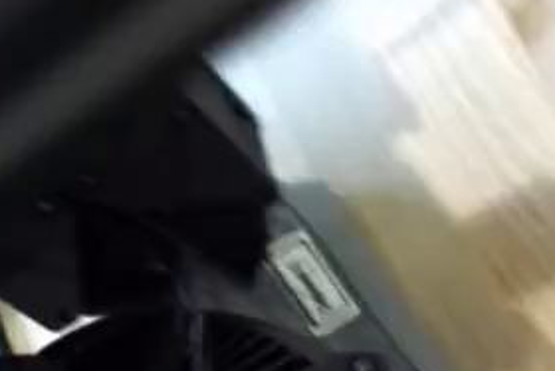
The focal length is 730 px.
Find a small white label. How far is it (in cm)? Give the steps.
Location: (296, 258)
Endpoints: (280, 237), (339, 326)
Size in the image = √((339 - 280)² + (326 - 237)²) = 107 px
Physical size ≈ 3.8 cm
Distance = focal length × physical size / size in the image = 730 × 3.8 / 107 = 25.9 cm
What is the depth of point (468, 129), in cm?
27.1
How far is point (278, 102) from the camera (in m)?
0.31
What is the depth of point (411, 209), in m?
0.28
